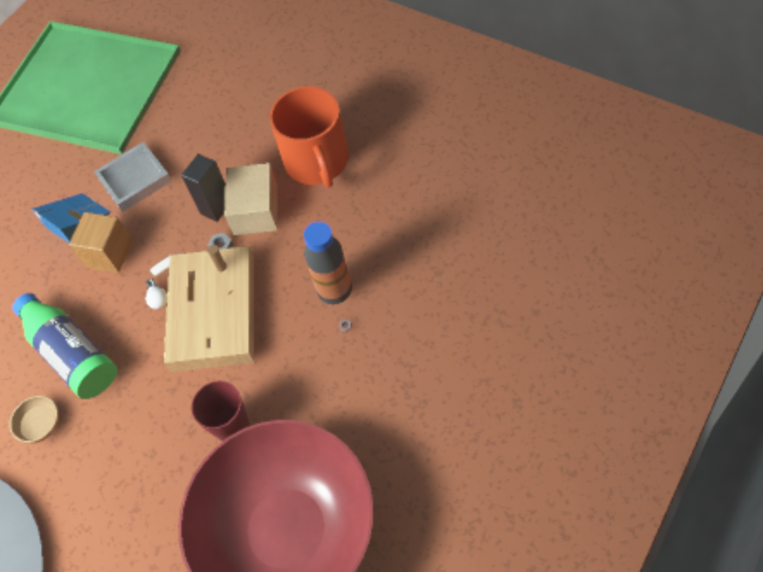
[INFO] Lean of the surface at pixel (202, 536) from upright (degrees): 35 deg
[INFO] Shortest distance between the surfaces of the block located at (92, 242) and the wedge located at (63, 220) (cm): 1.6 centimeters
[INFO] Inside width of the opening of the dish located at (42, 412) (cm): 5.0 centimeters
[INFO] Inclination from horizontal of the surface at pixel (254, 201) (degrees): 0 deg
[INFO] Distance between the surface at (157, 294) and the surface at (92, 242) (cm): 10.1 centimeters
